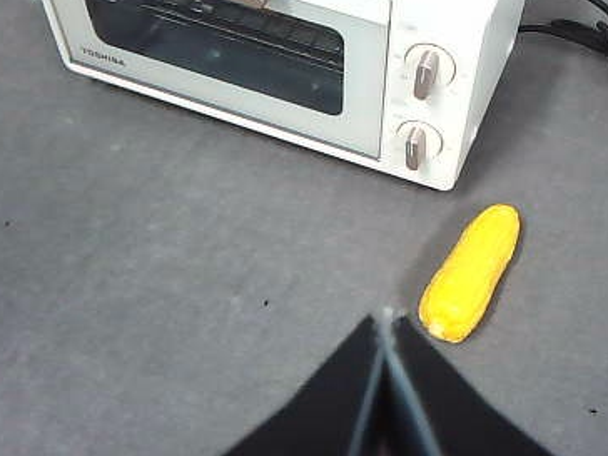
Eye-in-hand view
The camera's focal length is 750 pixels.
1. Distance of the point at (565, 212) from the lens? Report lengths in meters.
0.624 m
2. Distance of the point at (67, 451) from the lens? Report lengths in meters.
0.509 m
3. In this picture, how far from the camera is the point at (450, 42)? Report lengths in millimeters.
486 mm
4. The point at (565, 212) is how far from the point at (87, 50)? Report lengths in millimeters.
433 mm
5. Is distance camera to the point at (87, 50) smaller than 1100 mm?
yes
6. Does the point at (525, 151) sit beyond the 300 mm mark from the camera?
yes
